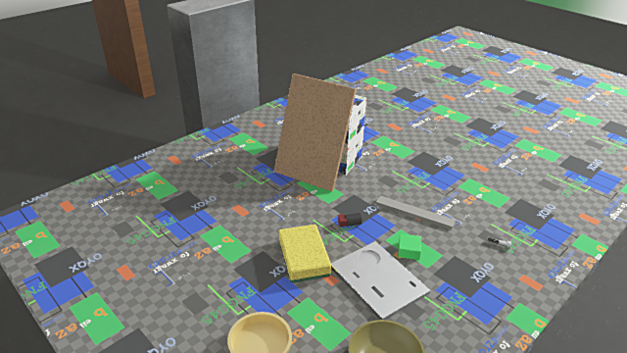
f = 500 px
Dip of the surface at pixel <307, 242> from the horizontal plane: 0°
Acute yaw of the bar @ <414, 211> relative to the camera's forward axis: 63°
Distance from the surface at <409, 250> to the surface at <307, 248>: 16.6 cm
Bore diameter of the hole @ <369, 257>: 3.7 cm
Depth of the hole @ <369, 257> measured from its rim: 0.4 cm
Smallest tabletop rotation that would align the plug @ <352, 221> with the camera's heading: 77°
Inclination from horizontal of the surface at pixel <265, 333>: 0°
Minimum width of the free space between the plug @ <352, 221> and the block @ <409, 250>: 7.1 cm
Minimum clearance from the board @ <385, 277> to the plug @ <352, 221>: 4.9 cm
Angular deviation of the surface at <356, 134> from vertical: 0°
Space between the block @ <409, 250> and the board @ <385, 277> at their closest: 1.2 cm
